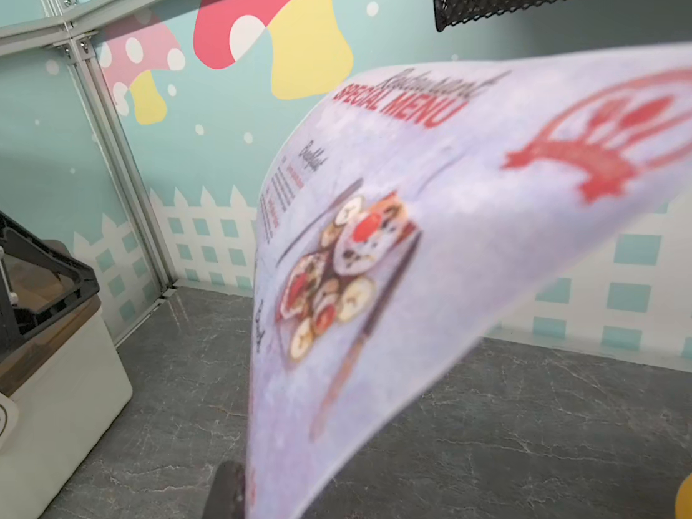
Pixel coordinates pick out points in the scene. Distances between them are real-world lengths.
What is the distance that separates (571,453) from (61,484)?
476 millimetres

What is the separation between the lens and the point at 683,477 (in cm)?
38.3

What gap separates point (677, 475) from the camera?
38.4 centimetres

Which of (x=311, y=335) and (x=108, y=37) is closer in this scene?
(x=311, y=335)

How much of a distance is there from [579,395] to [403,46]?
1.147 feet

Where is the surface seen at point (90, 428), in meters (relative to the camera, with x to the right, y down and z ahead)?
(-0.283, 0.177, 0.414)

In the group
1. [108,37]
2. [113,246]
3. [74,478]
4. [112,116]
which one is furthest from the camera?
[113,246]

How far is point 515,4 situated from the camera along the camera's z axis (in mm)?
249

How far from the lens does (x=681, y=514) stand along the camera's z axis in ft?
0.937

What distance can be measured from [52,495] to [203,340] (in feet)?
0.813

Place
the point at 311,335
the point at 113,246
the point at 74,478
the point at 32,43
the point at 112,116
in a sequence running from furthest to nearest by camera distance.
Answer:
the point at 113,246, the point at 112,116, the point at 32,43, the point at 74,478, the point at 311,335

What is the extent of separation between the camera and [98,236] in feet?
2.028

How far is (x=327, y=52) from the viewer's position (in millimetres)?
466

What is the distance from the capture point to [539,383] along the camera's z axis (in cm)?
46.1

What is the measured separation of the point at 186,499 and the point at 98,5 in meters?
0.556

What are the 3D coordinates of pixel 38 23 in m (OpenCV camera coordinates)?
(-0.407, -0.296, 0.478)

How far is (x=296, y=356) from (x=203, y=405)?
445 mm

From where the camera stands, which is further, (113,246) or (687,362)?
(113,246)

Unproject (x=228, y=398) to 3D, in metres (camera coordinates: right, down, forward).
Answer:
(-0.139, 0.153, 0.474)

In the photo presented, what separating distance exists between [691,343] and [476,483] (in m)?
0.267

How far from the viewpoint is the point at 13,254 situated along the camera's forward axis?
0.540 feet

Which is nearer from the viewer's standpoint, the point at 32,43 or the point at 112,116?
the point at 32,43

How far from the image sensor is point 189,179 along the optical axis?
24.60 inches
